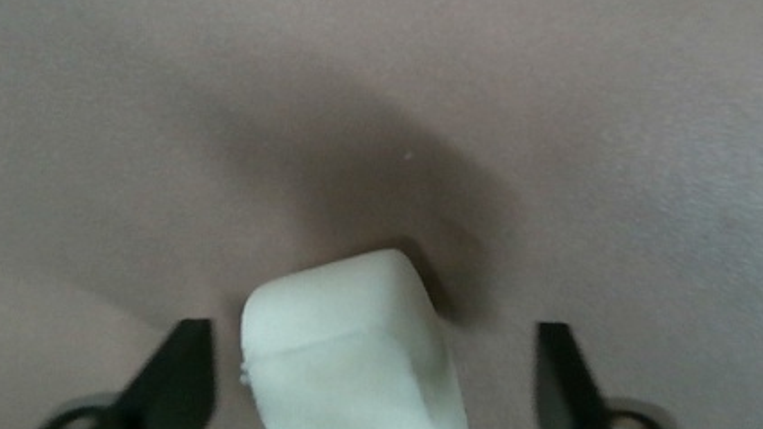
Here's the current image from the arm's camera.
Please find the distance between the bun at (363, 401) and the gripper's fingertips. 26 millimetres
